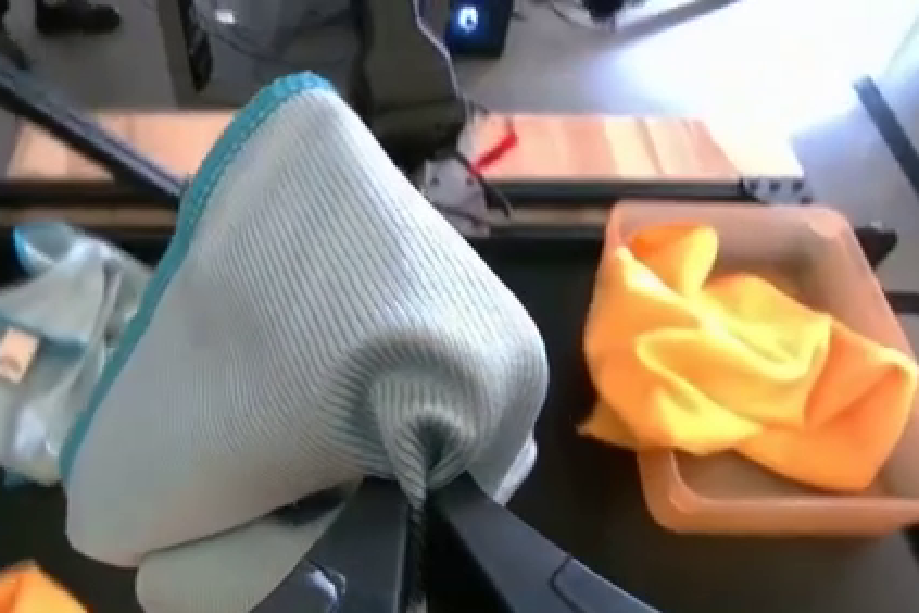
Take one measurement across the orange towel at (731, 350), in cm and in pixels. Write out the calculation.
True size ~ 21.8 cm
Edges: (587, 320), (914, 389)
Size in the image = sqrt((914 - 587)**2 + (389 - 320)**2) = 334 px
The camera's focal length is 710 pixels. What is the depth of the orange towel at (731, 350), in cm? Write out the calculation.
Depth = focal length * true size / size in the image = 710 * 21.8 / 334 = 46.3 cm
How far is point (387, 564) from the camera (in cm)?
7.4
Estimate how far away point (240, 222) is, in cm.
11.3
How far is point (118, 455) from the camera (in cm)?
13.2
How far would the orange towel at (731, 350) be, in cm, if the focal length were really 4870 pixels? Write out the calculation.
Depth = focal length * true size / size in the image = 4870 * 21.8 / 334 = 317.9 cm
